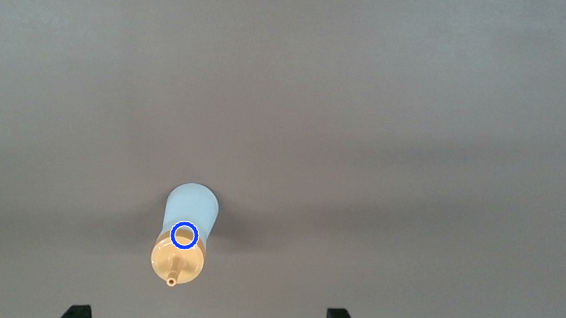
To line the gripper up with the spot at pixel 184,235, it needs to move 4.0 cm to the left.
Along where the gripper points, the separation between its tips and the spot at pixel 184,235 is 23.0 cm.
